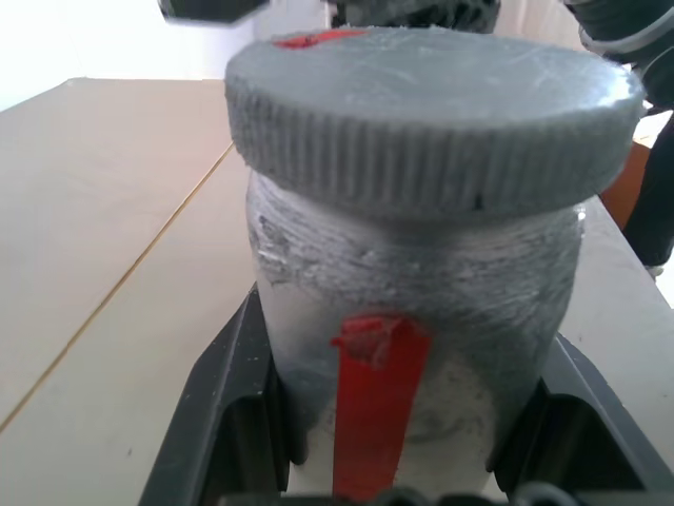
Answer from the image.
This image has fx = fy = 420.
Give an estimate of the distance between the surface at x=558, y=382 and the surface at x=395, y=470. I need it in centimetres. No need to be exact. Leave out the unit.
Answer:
3
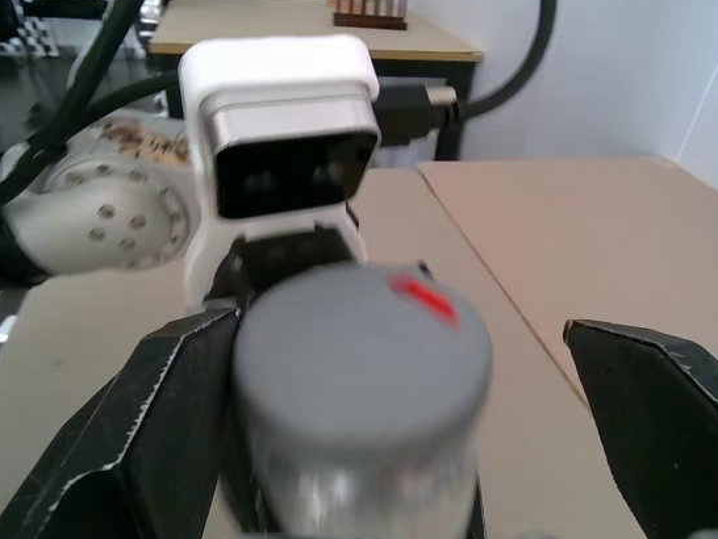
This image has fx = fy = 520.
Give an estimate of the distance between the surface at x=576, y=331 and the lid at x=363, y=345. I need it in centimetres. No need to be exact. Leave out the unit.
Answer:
4
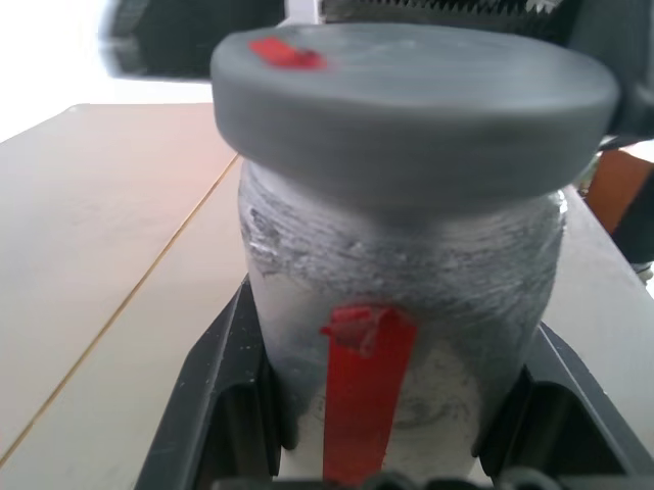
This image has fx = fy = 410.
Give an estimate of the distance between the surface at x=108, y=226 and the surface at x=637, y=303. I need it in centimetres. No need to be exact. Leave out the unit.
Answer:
46
